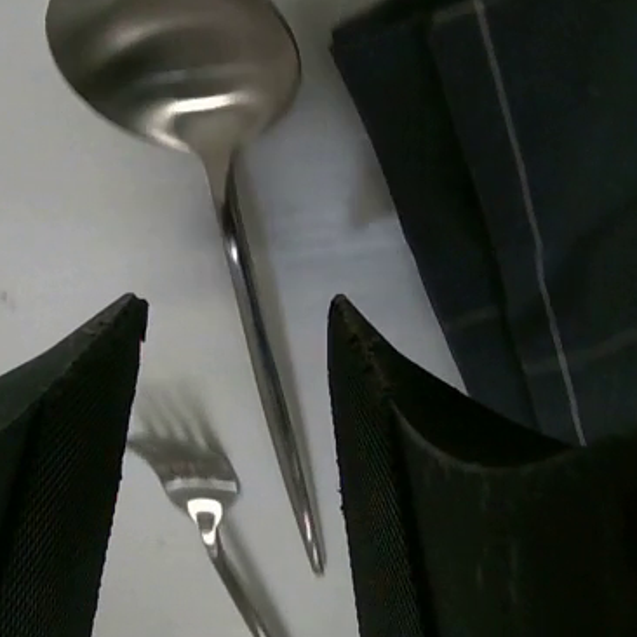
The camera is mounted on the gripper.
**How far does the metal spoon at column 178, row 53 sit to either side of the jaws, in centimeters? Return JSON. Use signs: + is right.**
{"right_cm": -1.0}

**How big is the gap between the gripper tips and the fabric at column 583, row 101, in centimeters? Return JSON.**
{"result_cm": 8.2}

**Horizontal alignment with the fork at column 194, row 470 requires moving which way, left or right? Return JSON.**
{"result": "left"}

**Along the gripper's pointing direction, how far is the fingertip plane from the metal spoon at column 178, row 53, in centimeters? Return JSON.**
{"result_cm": 3.1}

